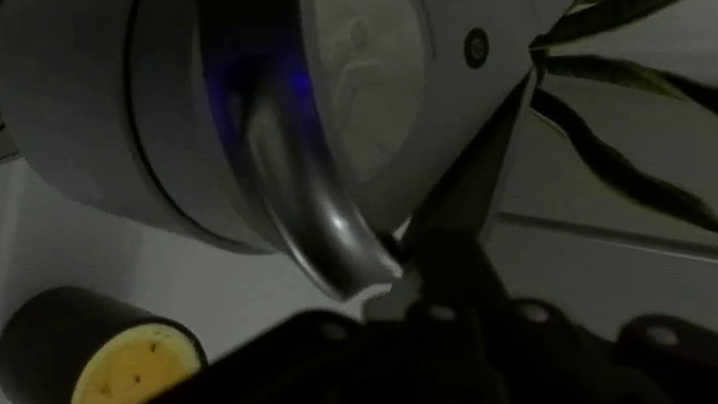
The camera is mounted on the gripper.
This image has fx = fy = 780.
**For this image, determine the depth of the spot at pixel (77, 392). A rough figure will do.**
Estimated at 40 centimetres.

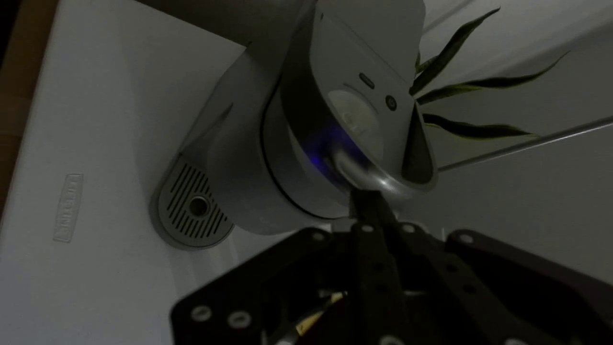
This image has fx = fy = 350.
**For this image, determine the depth of the silver handle at pixel (383, 179). A rough figure will do.**
Estimated at 19 centimetres.

